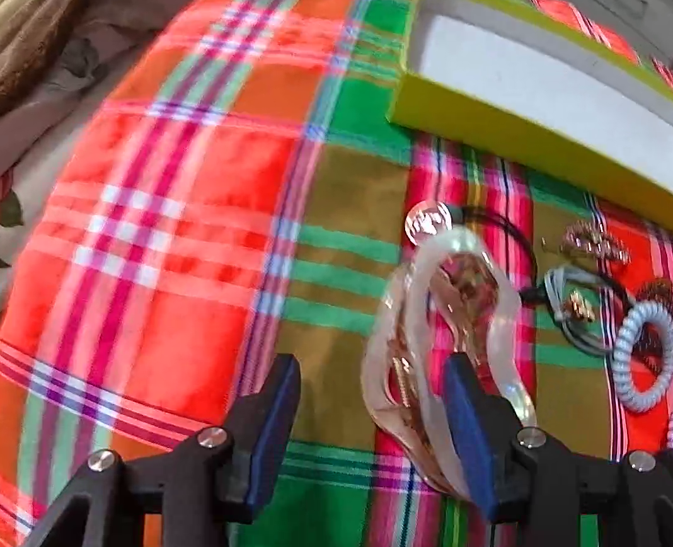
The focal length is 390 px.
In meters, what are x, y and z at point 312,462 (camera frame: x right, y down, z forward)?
(-0.009, 0.065, 0.123)

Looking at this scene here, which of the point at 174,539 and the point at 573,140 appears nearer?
the point at 174,539

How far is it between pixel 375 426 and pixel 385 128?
14.1 centimetres

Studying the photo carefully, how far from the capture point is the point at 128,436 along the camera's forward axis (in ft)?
0.38

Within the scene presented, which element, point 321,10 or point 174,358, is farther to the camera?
point 321,10

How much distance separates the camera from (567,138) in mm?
157

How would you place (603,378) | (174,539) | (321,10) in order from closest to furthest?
1. (174,539)
2. (603,378)
3. (321,10)

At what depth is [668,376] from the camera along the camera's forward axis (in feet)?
0.46

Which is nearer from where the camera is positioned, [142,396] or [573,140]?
[142,396]

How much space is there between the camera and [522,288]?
0.16 metres

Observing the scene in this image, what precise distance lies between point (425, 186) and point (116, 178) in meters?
0.14

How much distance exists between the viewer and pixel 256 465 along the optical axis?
0.07 m

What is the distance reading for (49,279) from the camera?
0.439ft

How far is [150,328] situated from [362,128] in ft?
0.44

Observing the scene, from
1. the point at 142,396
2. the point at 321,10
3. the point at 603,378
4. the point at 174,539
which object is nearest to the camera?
the point at 174,539

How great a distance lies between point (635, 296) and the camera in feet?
0.54

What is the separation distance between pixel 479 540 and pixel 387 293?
0.350 feet

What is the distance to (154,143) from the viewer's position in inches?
6.50

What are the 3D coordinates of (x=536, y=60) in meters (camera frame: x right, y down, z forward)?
(0.151, -0.165, 0.236)

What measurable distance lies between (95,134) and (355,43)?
163mm

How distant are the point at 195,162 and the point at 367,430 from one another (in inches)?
5.28

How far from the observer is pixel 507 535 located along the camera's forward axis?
115 mm

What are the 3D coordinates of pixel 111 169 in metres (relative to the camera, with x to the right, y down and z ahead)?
(-0.108, -0.048, 0.158)
